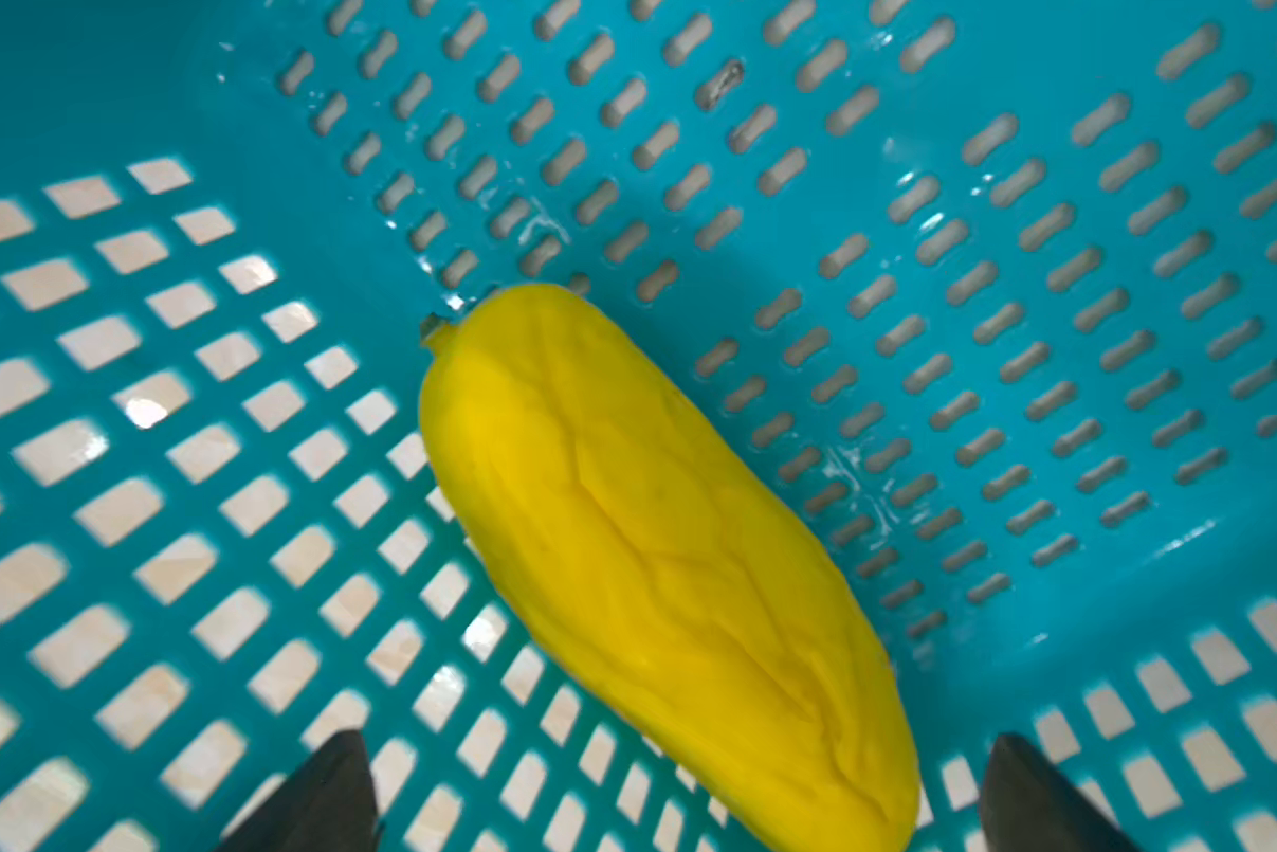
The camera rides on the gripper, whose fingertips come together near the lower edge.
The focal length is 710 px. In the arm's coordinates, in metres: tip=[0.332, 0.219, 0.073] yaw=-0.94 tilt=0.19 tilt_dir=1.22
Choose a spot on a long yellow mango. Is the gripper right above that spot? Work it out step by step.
Long yellow mango: at (660, 585)
Going straight down, the gripper lands at: (699, 725)
Error right in the image ≈ -0.007 m
Error up in the image ≈ 0.019 m
Image right, in the arm's axes = (cos(yaw), sin(yaw)) = (cos(-0.94), sin(-0.94)) = (0.590, -0.808)
Image up, in the arm's axes = (-sin(yaw), cos(yaw)) = (0.808, 0.590)
Move = error right * image right + error up * image up = -0.007 * (0.590, -0.808) + 0.019 * (0.808, 0.590) = (0.011, 0.017) m
New position = tip + move = (0.332, 0.219) + (0.011, 0.017) = (0.343, 0.236) m
Length of the move = sqrt(0.011^2 + 0.017^2) = 0.02025 m
Lined up (within 0.02 m)? 0.02025 >= 0.02, so no
